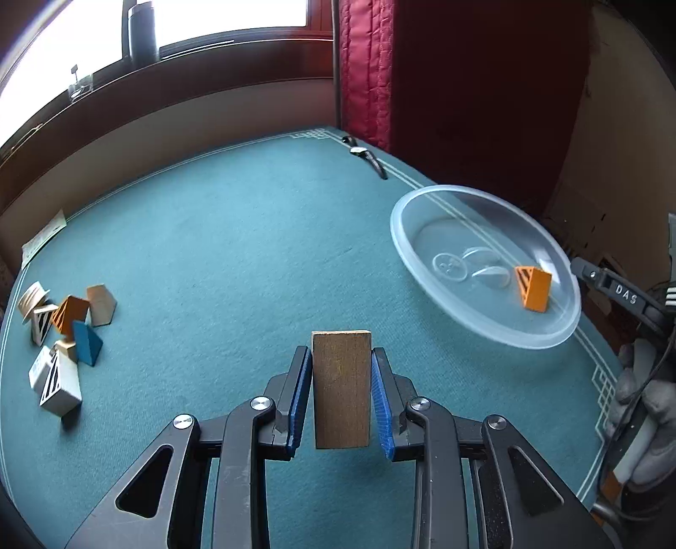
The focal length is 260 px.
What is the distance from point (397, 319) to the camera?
0.669 feet

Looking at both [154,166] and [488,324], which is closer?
[488,324]

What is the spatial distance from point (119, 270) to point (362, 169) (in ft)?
1.21

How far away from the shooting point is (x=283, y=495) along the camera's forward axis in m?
0.12

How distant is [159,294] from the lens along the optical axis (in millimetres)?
206

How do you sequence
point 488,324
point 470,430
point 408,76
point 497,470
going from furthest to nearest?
point 408,76 → point 488,324 → point 470,430 → point 497,470

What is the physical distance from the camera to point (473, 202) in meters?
0.31

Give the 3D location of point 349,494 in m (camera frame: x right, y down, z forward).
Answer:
(0.007, 0.125, 0.119)

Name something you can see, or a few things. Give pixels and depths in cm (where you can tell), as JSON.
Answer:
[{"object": "blue wedge", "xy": [87, 343]}, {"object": "plain wooden prism", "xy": [102, 305]}, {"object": "orange striped wedge", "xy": [70, 313]}, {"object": "clear plastic bowl", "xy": [545, 338]}, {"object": "flat wooden block", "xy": [341, 389], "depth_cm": 10.7}]

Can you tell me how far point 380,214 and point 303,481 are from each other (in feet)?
0.91

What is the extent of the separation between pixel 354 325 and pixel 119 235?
340 millimetres

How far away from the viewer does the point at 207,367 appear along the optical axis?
0.549 feet

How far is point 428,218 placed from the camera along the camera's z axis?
0.977 feet

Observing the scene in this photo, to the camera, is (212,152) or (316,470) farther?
(212,152)

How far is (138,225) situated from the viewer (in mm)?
275

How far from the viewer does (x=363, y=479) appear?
126 mm

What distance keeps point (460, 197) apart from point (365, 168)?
0.516ft

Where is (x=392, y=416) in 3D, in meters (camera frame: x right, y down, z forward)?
(0.017, 0.041, 0.073)
